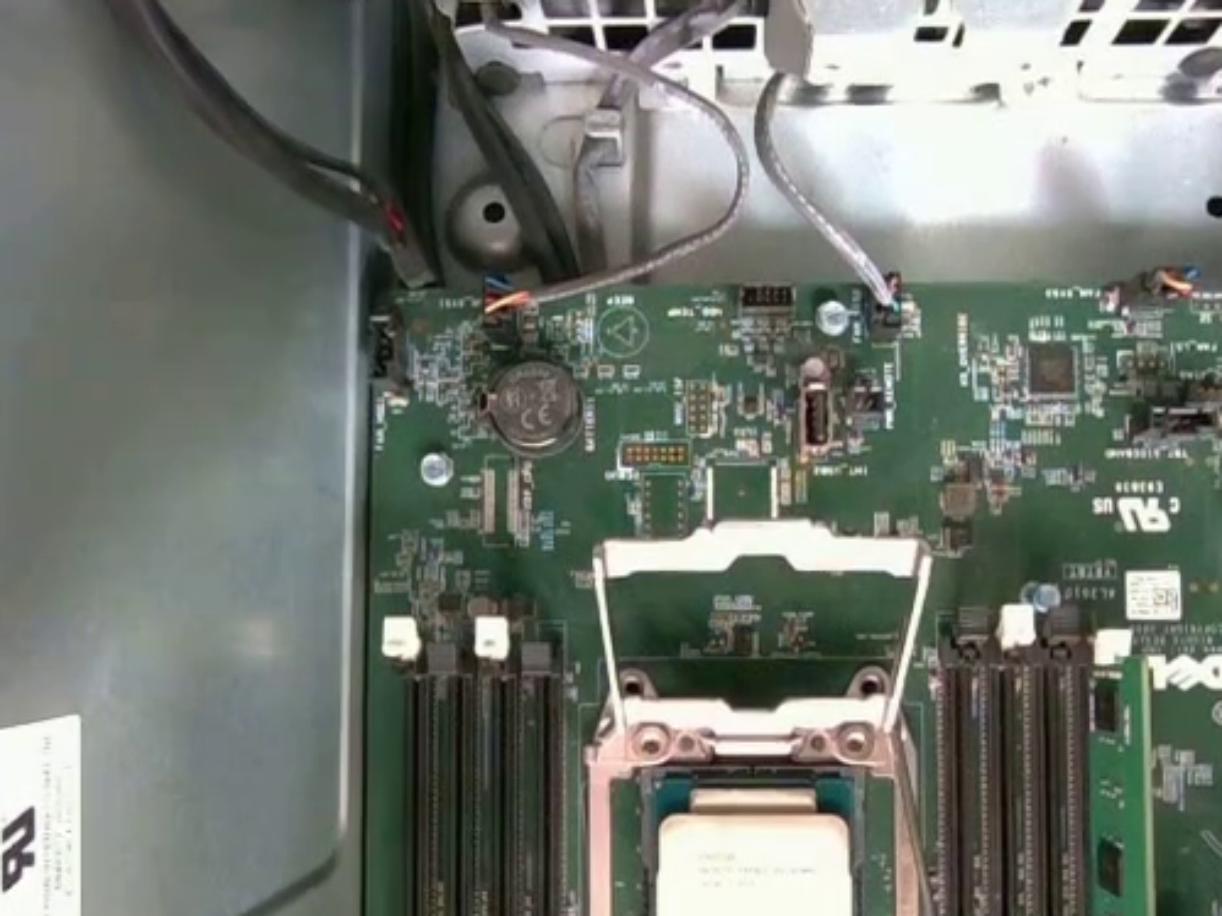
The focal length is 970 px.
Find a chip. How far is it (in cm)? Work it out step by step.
Location: (753, 880)
Opposite edges: (655, 911), (850, 911)
Span in pixels = 850 - 655 = 195 px
Actual span ≈ 4.4 cm
Depth = focal length · actual span / span in pixels = 970 · 4.4 / 195 = 21.9 cm
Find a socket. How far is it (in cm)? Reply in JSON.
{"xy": [633, 900], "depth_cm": 22.5}
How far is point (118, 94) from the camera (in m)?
0.138
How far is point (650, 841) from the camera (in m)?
0.222
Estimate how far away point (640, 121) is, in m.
0.251
